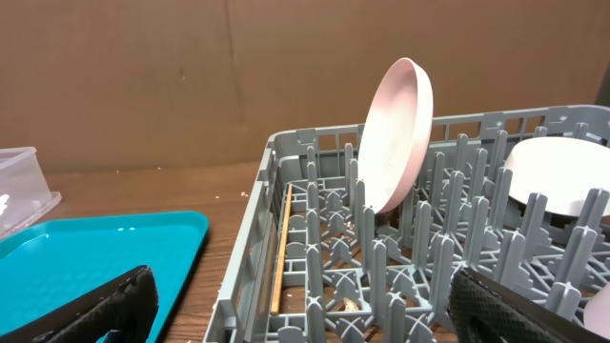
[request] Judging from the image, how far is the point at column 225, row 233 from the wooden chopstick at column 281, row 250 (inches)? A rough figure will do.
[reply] roughly 4 inches
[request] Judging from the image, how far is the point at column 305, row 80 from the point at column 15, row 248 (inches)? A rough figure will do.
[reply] roughly 21 inches
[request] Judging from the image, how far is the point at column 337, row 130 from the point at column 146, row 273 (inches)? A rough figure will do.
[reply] roughly 16 inches
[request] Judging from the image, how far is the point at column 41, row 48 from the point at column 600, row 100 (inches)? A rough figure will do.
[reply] roughly 41 inches
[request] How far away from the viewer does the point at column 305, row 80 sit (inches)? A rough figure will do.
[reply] roughly 23 inches
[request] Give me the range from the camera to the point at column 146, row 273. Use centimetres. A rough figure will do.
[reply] roughly 9 centimetres
